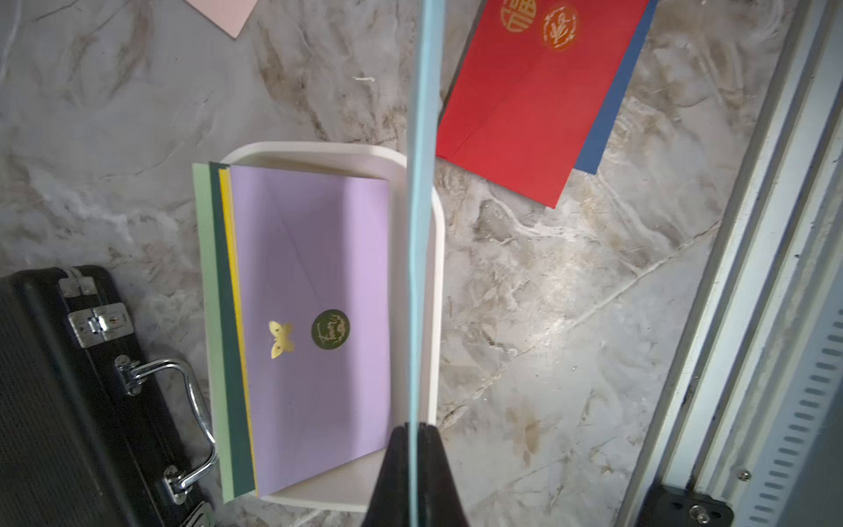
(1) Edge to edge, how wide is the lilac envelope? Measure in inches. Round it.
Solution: Close to 4 inches.
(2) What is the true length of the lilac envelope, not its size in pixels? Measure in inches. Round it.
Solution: That's around 8 inches.
